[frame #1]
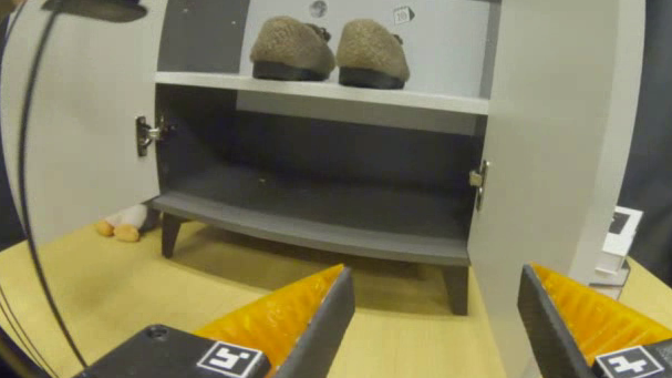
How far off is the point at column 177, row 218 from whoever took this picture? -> 533 mm
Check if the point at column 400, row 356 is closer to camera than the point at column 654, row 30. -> Yes
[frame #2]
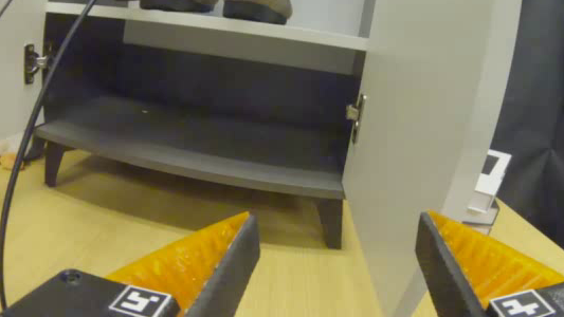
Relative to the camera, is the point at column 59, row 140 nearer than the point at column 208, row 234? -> No
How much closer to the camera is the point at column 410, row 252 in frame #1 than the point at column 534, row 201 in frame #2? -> 580 mm
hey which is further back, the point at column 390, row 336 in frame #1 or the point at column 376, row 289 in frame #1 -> The point at column 376, row 289 in frame #1
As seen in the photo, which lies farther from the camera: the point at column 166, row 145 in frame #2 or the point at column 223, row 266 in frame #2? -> The point at column 166, row 145 in frame #2
